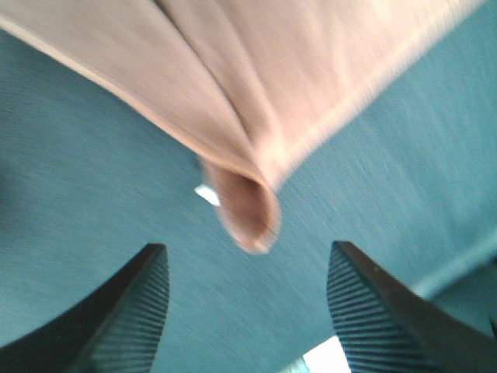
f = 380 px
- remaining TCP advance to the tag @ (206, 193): 4 inches.
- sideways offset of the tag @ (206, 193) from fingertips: Left 1 inch.
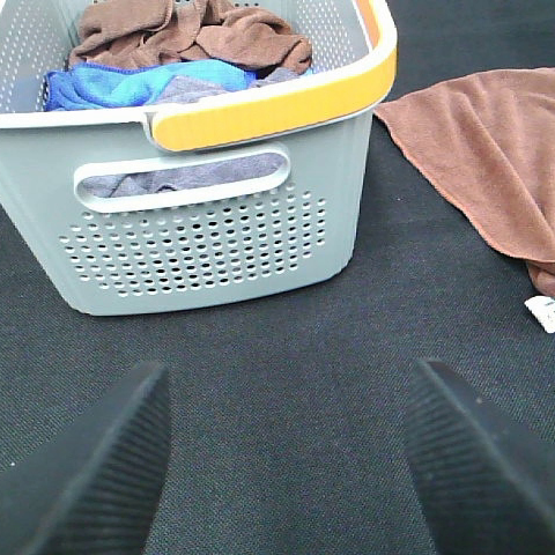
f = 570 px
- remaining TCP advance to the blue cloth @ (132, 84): 15 inches.
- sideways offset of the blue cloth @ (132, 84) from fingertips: Left 5 inches.
